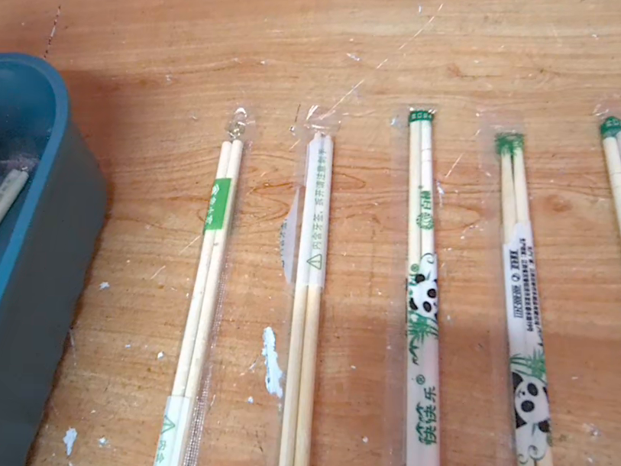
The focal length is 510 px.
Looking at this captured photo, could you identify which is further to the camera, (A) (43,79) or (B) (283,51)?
(B) (283,51)

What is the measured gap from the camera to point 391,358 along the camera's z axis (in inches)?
8.22

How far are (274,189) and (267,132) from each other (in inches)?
1.36

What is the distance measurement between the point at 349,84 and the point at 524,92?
0.084 meters

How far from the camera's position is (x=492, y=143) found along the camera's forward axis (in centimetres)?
25.0

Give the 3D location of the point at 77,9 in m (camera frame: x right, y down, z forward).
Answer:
(-0.166, -0.147, 0.346)

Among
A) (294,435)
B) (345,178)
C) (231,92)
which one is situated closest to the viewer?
(294,435)

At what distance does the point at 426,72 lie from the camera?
27.5 centimetres

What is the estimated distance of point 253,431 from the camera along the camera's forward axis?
20.1 centimetres

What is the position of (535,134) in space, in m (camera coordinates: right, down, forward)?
(0.101, -0.042, 0.249)

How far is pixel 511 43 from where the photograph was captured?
276 millimetres

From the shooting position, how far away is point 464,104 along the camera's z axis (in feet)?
0.860

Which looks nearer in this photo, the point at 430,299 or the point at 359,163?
the point at 430,299

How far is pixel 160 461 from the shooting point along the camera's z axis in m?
0.195

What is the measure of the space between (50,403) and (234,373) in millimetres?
84

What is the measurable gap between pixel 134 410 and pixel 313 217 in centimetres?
11.1

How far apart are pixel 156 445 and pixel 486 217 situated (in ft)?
0.542

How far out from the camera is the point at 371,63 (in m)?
0.283

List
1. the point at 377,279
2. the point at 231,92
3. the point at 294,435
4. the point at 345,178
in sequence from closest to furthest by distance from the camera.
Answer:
1. the point at 294,435
2. the point at 377,279
3. the point at 345,178
4. the point at 231,92

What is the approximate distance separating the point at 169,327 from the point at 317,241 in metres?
0.076

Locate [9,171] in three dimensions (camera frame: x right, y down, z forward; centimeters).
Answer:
(-17.1, -3.3, 27.2)

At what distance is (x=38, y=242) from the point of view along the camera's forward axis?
19.5 cm

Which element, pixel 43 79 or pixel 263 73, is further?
pixel 263 73
